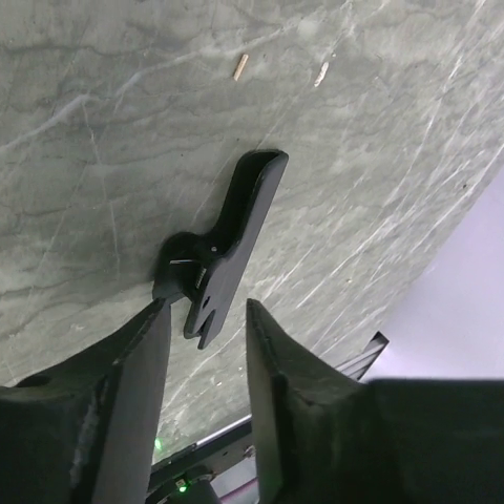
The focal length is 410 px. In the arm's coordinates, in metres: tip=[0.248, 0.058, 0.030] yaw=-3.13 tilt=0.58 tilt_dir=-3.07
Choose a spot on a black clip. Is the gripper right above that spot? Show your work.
Black clip: pixel (203, 268)
Going straight down, the gripper lands at: (184, 272)
Error right in the image ≈ 0.007 m
Error up in the image ≈ 0.002 m
Image right, in the arm's axes = (cos(yaw), sin(yaw)) = (cos(-3.13), sin(-3.13)) = (-1.000, -0.012)
Image up, in the arm's axes = (-sin(yaw), cos(yaw)) = (0.012, -1.000)
Move = error right · image right + error up · image up = 0.007 · (-1.000, -0.012) + 0.002 · (0.012, -1.000) = (-0.007, -0.002) m
Target = tip + move = (0.248, 0.058) + (-0.007, -0.002) = (0.241, 0.056) m
Length of the move = √((-0.007)² + (-0.002)²) = 0.007 m
Lined up (within 0.02 m)? 0.007 < 0.02, so yes
